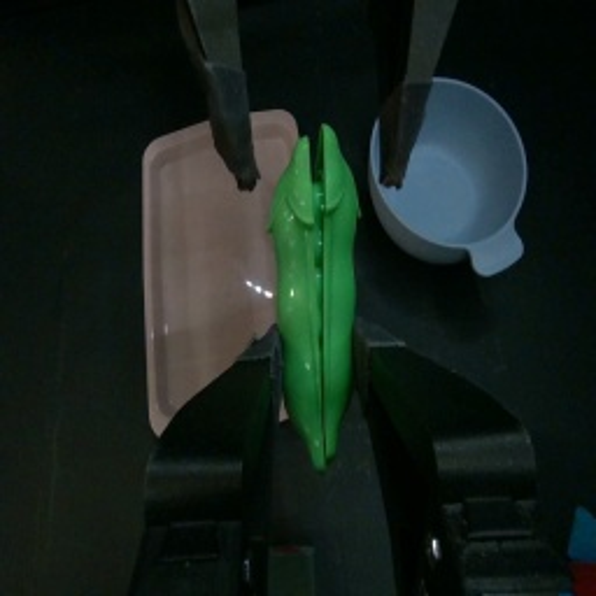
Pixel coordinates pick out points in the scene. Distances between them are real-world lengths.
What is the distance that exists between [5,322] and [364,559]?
1.056 ft

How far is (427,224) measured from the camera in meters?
0.312

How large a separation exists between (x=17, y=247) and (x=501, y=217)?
41.3 centimetres

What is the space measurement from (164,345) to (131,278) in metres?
0.062

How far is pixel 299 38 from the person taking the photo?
40.5cm

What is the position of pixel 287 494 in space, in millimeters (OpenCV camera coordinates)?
(-9, 107, 262)

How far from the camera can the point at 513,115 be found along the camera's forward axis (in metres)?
0.364

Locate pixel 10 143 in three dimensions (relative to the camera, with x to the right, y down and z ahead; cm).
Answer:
(-29.6, -11.7, 37.0)

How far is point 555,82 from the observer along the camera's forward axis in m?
0.376

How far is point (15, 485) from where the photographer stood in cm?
26.6

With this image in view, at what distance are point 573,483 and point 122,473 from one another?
12.85 inches

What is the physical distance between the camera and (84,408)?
0.283 m

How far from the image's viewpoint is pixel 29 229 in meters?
0.336

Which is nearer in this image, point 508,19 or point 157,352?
point 157,352

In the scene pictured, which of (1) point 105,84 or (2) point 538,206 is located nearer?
(2) point 538,206

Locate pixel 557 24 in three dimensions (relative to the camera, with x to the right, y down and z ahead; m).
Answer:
(0.286, -0.226, 0.402)

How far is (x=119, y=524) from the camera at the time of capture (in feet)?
0.841

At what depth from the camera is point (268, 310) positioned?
0.992 ft

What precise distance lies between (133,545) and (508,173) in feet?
1.144

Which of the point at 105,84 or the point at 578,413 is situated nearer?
the point at 578,413

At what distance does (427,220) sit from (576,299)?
0.433ft

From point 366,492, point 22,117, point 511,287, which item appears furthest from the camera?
point 22,117

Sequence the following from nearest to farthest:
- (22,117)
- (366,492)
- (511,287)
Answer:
(366,492) → (511,287) → (22,117)
